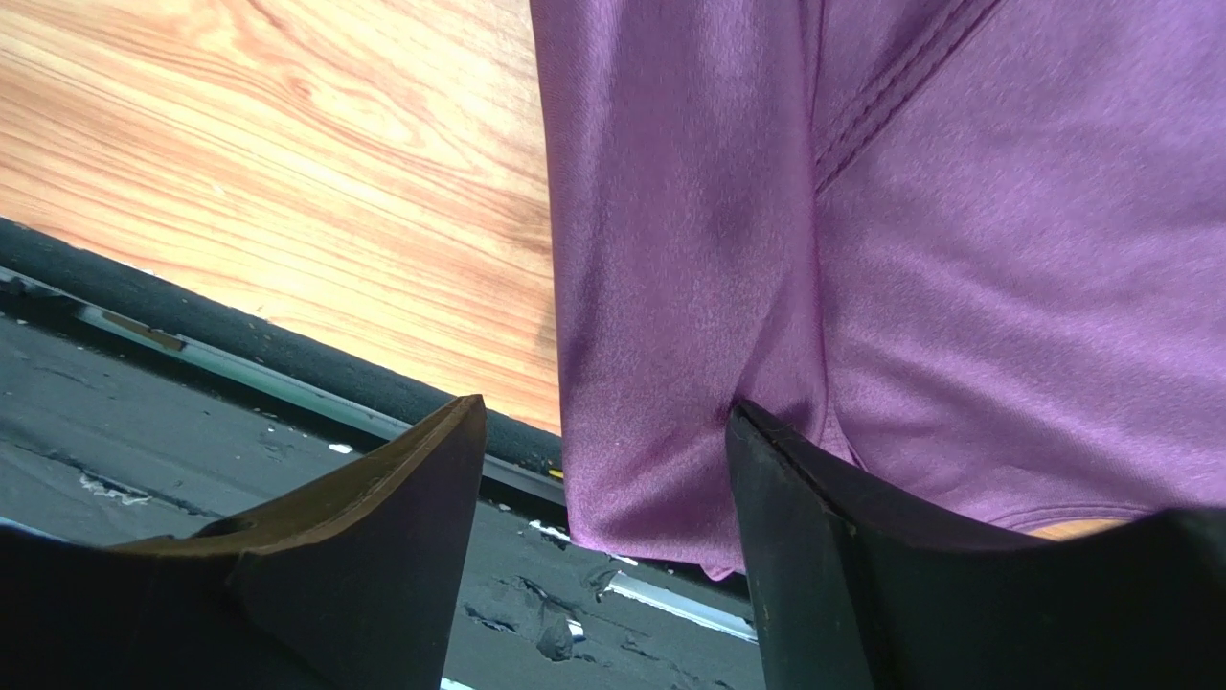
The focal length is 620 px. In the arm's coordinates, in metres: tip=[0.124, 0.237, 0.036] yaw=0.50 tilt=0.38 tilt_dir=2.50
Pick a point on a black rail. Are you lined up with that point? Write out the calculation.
Black rail: pixel (171, 325)
Where the gripper would land: (604, 408)
Offset right in the image: about -0.151 m
Offset up in the image: about -0.004 m
Image right, in the arm's axes = (cos(yaw), sin(yaw)) = (cos(0.50), sin(0.50)) = (0.878, 0.479)
Image up, in the arm's axes = (-sin(yaw), cos(yaw)) = (-0.479, 0.878)
Move = offset right * image right + offset up * image up = -0.151 * (0.878, 0.479) + (-0.004) * (-0.479, 0.878) = (-0.131, -0.076) m
Goal = tip + move = (0.124, 0.237) + (-0.131, -0.076) = (-0.007, 0.161) m
Length of the move = sqrt((-0.131)^2 + (-0.076)^2) = 0.151 m
Lined up (within 0.02 m)? 0.151 >= 0.02, so no
